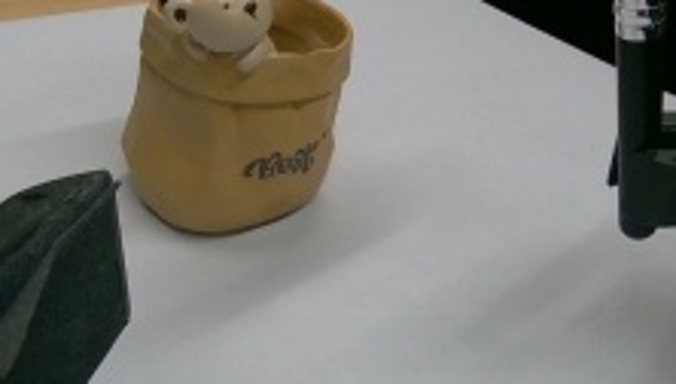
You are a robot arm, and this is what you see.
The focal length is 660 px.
Depth to point (589, 358), please.
approximately 0.250 m

Depth to point (74, 233), please.
approximately 0.072 m

Depth to point (199, 211), please.
approximately 0.252 m

Depth to point (379, 175), please.
approximately 0.323 m

Depth to point (324, 361), please.
approximately 0.226 m

Depth to point (159, 38), please.
approximately 0.231 m

